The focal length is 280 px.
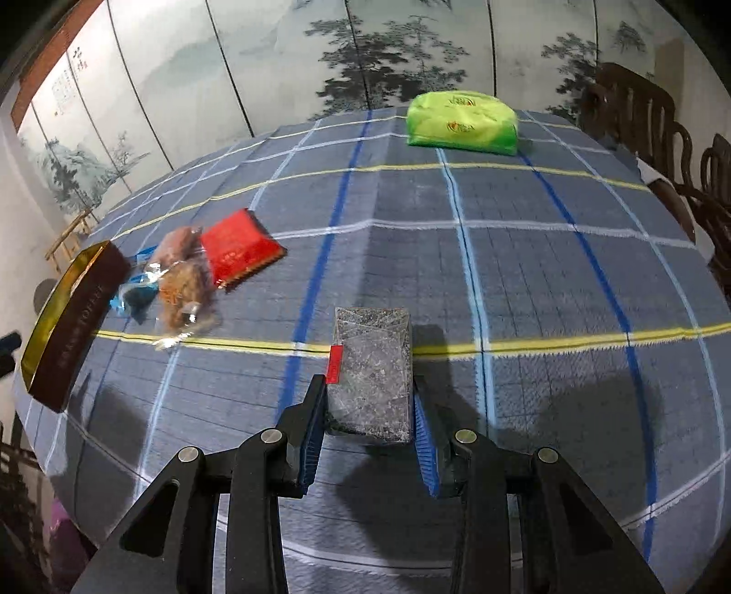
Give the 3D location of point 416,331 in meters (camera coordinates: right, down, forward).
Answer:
(0.027, 0.012, 0.154)

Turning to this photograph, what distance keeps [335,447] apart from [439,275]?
118 mm

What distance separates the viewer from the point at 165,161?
3.215 feet

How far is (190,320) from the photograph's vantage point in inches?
7.12

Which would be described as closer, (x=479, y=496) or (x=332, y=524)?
(x=479, y=496)

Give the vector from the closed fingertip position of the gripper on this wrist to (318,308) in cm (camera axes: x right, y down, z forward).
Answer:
(-3.1, -3.8, 4.6)

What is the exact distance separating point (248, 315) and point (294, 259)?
0.056m

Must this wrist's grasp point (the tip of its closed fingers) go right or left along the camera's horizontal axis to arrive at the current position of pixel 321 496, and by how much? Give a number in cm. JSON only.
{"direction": "left", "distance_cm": 2.2}

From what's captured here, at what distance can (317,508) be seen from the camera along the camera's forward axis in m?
0.105

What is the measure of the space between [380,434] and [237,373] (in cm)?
10.5

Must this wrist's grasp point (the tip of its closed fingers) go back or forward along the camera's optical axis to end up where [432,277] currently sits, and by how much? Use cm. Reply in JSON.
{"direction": "forward", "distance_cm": 4.5}

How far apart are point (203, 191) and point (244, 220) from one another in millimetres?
210

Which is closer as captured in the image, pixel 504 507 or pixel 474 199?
pixel 504 507

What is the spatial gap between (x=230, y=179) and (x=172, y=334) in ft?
0.928

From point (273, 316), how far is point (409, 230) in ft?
0.382

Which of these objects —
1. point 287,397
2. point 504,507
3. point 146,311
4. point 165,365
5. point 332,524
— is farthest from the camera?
point 146,311

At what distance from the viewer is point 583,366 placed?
119mm

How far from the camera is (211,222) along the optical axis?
28.2 centimetres

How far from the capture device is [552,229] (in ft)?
0.602

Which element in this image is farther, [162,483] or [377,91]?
[377,91]

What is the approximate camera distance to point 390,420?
0.096m

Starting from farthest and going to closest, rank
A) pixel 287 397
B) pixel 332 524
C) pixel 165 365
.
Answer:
pixel 165 365, pixel 287 397, pixel 332 524

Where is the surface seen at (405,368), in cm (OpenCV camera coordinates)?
(1.5, 2.3, 10.9)

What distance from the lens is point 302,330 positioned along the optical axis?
6.57 inches

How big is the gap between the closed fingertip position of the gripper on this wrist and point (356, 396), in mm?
27

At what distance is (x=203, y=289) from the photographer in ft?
0.653

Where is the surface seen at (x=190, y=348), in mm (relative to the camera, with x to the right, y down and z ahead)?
(-128, 28, 175)
